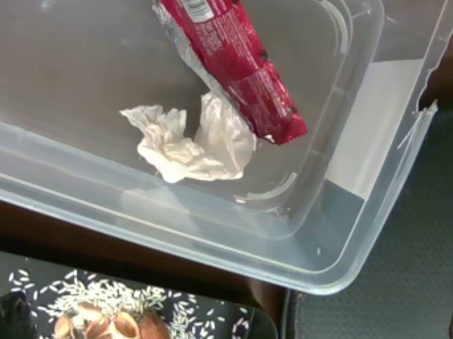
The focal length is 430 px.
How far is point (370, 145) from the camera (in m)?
0.246
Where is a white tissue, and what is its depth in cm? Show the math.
Pixel: (208, 159)
Edges: (138, 152), (250, 130)
Apparent size = sqrt((250 - 138)**2 + (152 - 130)**2) = 114 px
Actual size ~ 7.4 cm
Depth = focal length * actual size / apparent size = 430 * 7.4 / 114 = 27.9 cm
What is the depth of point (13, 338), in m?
0.088
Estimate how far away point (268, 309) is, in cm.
33.1
